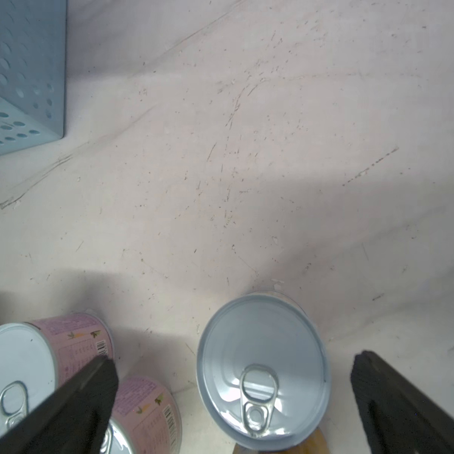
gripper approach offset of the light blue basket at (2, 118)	7.3 inches
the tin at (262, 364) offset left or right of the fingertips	0.7 inches right
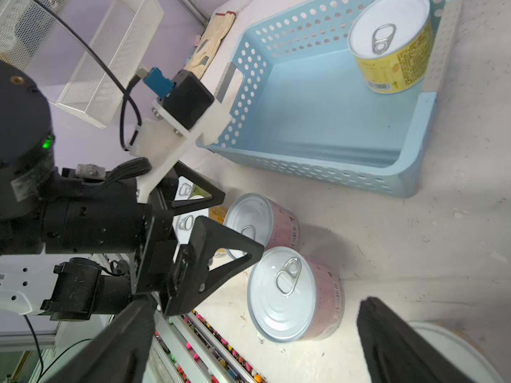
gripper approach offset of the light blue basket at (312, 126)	10.7 inches
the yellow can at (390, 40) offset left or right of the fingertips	5.3 inches right
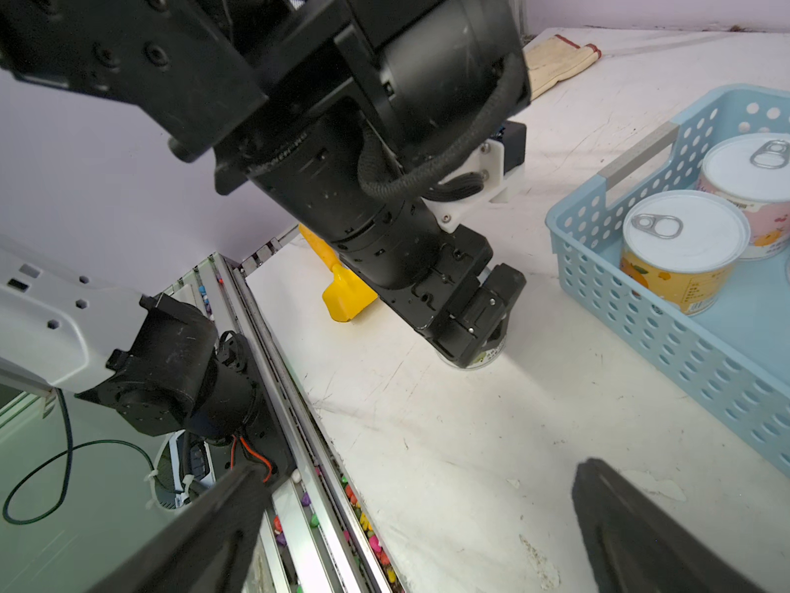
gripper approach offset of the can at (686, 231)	7.0 inches
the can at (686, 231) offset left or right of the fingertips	7.8 inches right
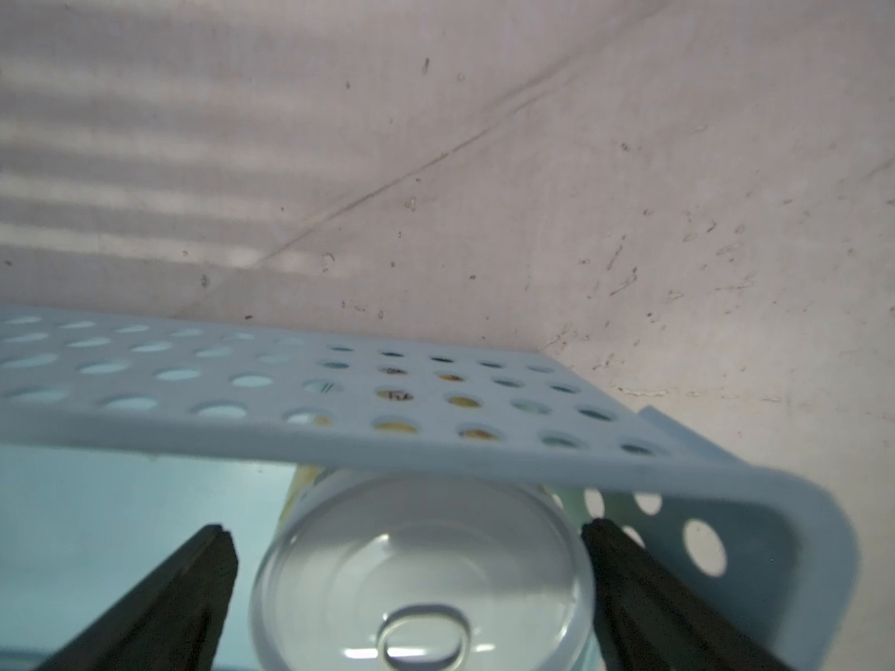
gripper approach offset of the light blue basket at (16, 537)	1.3 inches
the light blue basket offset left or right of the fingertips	5.9 inches left
